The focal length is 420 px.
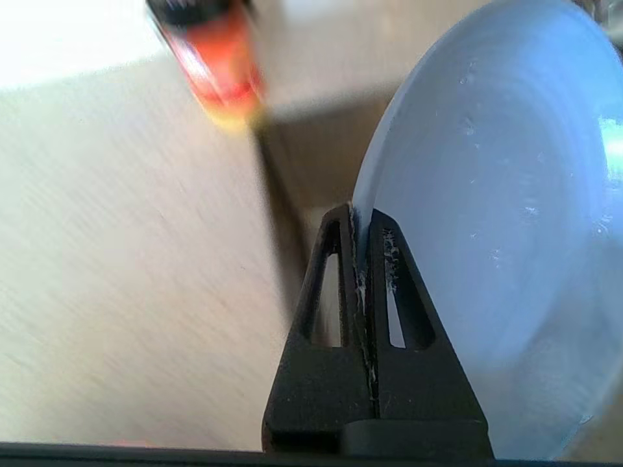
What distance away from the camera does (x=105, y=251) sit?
29.8cm

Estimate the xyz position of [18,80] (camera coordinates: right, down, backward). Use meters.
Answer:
(-0.252, -0.132, -0.362)

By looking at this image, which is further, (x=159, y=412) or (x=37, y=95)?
(x=37, y=95)

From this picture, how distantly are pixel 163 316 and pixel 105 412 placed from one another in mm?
67

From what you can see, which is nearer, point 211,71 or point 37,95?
point 211,71

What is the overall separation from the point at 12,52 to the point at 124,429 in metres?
0.33

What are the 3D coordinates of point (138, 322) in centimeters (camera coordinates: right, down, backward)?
(-11.5, 5.9, -28.0)

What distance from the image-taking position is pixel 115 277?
0.29 meters

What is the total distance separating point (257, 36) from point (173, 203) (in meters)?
0.17

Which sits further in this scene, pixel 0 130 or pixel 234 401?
pixel 0 130

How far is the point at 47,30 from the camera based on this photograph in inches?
13.85

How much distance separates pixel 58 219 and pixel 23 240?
29 millimetres

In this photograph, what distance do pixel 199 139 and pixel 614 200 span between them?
0.902ft

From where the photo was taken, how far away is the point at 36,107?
0.35 meters

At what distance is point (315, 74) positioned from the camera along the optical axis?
34.0 cm

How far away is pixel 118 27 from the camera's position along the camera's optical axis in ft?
1.18

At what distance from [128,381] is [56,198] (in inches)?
5.88

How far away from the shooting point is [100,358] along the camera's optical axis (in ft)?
0.89

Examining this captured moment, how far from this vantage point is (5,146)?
1.106ft

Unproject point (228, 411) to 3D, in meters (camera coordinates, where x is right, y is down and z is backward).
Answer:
(-0.051, 0.109, -0.256)

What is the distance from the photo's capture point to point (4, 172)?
32.8 cm
